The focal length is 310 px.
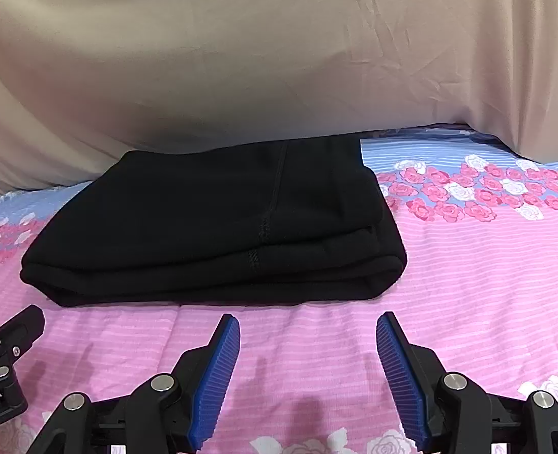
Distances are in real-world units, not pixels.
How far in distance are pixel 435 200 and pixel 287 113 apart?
0.715 feet

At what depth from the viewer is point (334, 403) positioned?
0.148 meters

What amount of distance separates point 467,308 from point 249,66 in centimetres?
34.8

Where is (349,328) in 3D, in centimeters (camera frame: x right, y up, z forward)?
(4.4, -6.4, 19.0)

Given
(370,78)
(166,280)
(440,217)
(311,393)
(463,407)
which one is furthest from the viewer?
(370,78)

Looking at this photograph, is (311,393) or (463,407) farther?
(311,393)

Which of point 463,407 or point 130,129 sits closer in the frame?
point 463,407

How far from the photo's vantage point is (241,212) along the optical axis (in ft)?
0.776

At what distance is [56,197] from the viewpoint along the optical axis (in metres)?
0.441

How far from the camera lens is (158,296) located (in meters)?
0.222

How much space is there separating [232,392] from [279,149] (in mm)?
251

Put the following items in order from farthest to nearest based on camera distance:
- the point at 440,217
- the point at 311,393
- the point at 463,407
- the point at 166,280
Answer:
1. the point at 440,217
2. the point at 166,280
3. the point at 311,393
4. the point at 463,407

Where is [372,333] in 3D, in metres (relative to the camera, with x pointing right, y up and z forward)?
(0.058, -0.066, 0.184)

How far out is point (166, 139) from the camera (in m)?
0.432

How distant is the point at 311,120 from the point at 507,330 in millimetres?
340

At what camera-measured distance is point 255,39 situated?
32.8 centimetres

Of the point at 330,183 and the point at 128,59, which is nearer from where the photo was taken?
the point at 330,183

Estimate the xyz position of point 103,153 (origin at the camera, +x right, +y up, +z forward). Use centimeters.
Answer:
(-30.2, 12.7, 47.1)

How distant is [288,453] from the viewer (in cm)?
12.7

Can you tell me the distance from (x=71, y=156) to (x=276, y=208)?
0.465 meters

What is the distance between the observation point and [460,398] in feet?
0.205

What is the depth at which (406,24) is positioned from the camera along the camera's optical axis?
0.983ft

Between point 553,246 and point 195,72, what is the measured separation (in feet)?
1.467
